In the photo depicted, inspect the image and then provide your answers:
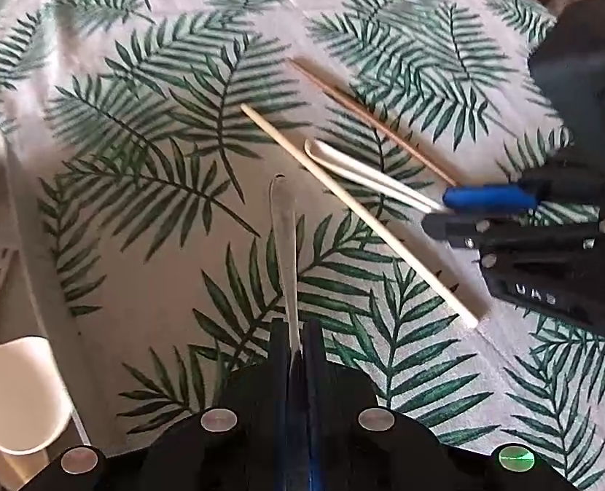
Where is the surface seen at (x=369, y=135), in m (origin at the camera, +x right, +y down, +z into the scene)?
(0.043, -0.071, 0.282)

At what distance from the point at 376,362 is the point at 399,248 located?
0.065 m

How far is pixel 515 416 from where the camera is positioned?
0.680 feet

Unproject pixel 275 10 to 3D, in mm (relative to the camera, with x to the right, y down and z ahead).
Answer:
(-22, -195, 336)

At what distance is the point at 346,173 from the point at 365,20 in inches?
6.64

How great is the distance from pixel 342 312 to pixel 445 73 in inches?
8.44

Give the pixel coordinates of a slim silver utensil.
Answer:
(284, 250)

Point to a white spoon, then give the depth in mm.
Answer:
(6, 381), 164 mm

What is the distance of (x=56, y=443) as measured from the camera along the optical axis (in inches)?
6.86

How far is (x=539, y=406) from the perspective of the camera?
210 millimetres

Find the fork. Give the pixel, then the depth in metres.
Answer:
(370,177), 0.264 metres

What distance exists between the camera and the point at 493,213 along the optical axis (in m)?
0.214

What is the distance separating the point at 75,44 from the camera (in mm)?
298

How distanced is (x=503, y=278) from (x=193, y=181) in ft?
0.570

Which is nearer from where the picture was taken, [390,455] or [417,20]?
[390,455]

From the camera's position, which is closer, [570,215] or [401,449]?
[401,449]

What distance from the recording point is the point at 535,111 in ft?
1.041

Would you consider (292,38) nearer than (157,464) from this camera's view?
No

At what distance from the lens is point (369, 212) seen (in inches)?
9.90

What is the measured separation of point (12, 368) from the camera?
6.60 inches
